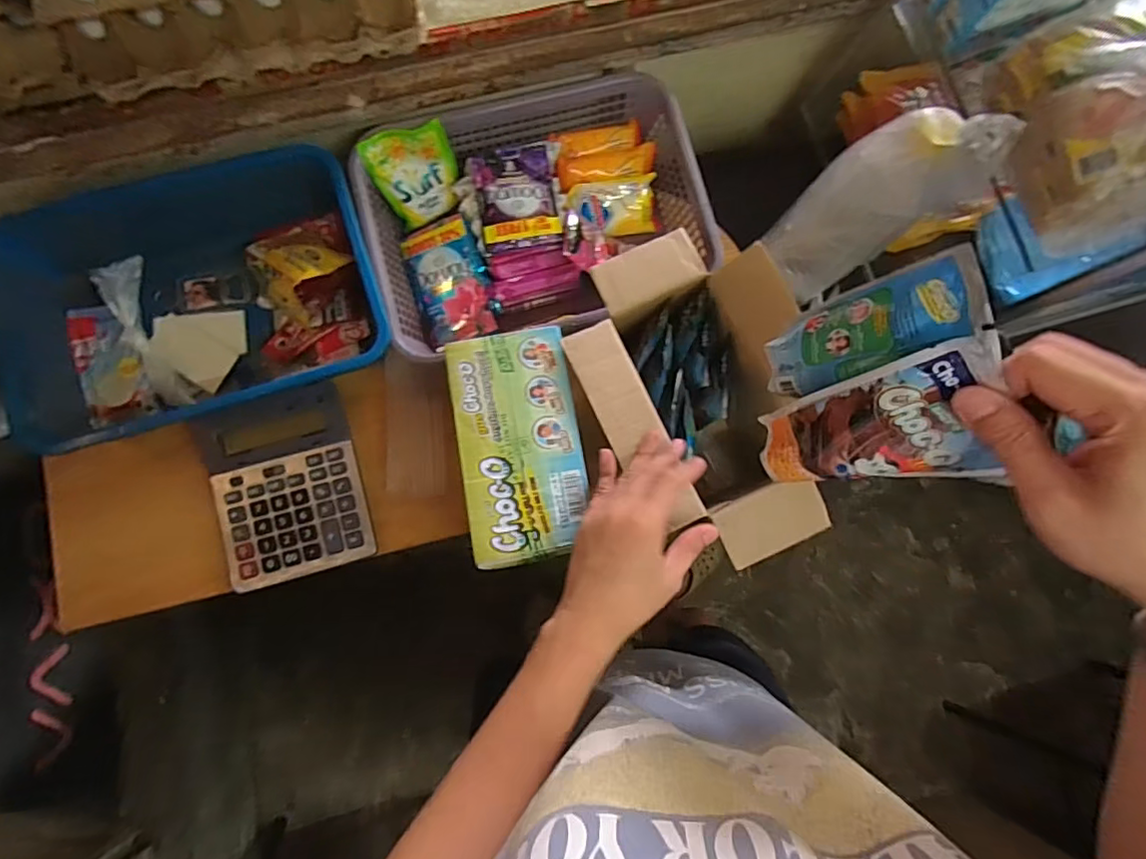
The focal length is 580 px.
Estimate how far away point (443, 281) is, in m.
0.608
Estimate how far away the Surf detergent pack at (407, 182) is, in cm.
61.9
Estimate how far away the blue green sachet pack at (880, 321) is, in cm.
31.9
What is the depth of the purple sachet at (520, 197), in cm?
61.2
